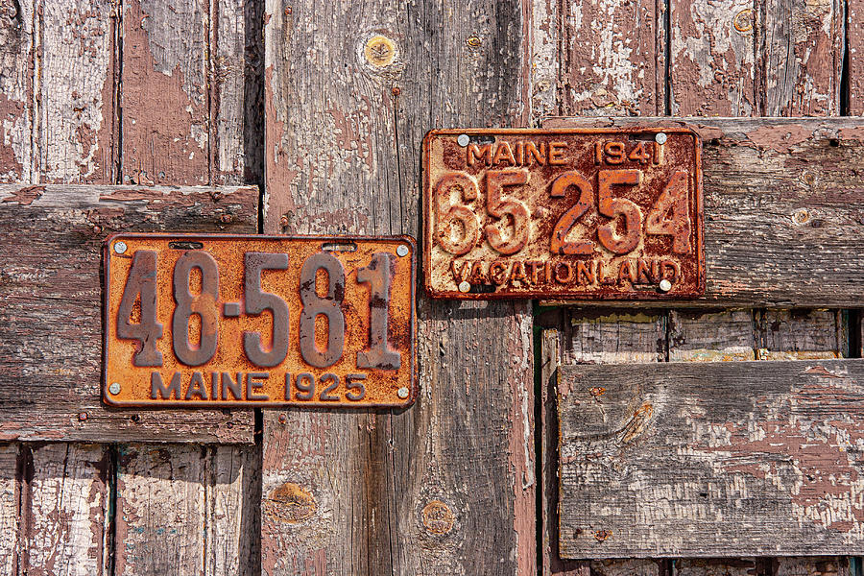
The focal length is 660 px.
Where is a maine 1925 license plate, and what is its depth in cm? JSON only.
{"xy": [259, 321], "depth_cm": 62.2}
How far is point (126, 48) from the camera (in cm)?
65.9
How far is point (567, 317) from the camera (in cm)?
65.6
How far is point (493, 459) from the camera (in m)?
0.62
